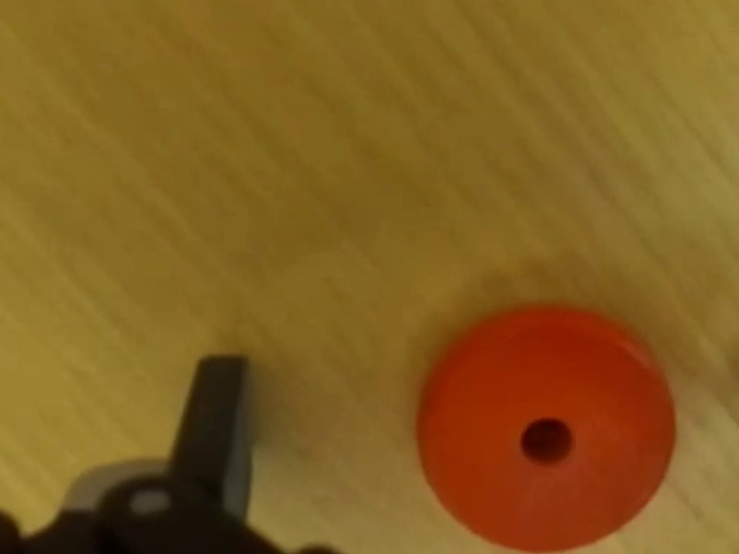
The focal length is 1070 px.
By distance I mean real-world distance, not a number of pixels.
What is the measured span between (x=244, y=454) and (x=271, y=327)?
0.074ft

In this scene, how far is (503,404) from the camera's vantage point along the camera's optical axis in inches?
6.04

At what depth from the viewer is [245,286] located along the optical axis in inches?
6.24

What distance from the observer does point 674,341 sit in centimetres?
16.0

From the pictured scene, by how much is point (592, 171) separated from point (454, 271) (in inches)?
0.96

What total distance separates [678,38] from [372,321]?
0.193 ft

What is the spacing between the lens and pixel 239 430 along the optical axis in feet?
0.447

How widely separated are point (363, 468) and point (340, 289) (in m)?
0.029

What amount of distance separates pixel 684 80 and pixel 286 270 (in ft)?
0.205

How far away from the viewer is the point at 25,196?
155mm

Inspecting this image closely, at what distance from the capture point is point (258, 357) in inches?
6.37

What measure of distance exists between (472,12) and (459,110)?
0.53 inches

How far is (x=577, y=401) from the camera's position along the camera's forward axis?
0.503 feet

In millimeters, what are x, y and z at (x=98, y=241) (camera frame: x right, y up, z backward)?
(-40, 5, -156)

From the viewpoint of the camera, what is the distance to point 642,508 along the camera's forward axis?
0.520 ft

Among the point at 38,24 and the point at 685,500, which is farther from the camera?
the point at 685,500

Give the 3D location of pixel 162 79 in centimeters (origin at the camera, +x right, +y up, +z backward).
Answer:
(-2.9, 2.8, -14.9)

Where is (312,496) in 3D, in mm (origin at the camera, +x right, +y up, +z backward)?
(-9, -34, -168)

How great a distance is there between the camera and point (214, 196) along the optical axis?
154mm
